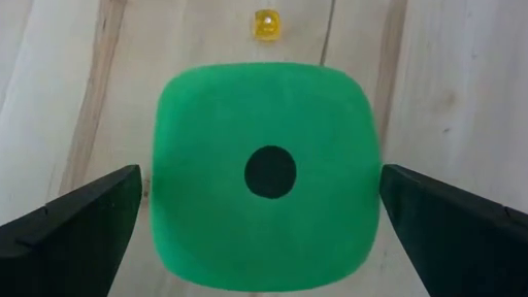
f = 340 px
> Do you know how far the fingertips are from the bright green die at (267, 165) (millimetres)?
4 mm
